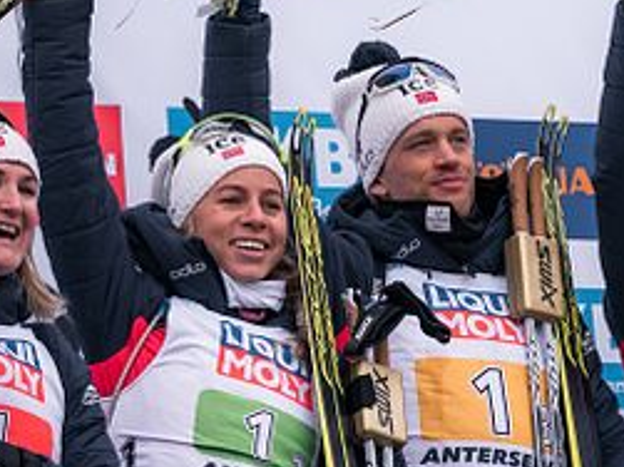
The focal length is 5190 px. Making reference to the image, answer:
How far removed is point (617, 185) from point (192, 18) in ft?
5.99

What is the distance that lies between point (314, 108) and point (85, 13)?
2470mm

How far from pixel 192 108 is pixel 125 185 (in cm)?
83

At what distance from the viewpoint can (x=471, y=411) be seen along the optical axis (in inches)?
406

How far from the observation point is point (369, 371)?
9.87m

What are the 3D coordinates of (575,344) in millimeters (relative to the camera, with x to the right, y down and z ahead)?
(541, 227, 10647)

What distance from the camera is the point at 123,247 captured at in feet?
32.3

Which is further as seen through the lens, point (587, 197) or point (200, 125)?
point (587, 197)

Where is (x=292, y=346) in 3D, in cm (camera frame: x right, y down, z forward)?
(-4, 22, 1010)

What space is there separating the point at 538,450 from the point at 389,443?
547 millimetres

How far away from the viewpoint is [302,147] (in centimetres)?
1027

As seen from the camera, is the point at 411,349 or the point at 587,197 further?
the point at 587,197

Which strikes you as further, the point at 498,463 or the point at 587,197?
the point at 587,197

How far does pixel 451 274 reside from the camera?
10637 mm

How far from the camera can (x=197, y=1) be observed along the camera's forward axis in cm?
1214

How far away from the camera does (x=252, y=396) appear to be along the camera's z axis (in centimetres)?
987

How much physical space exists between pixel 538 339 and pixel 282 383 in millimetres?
714

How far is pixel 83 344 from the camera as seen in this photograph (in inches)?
396

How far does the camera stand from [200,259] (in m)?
10.2

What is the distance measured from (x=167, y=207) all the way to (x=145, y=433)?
867 mm

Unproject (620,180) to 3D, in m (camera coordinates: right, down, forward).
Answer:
(0.63, -0.11, 10.55)
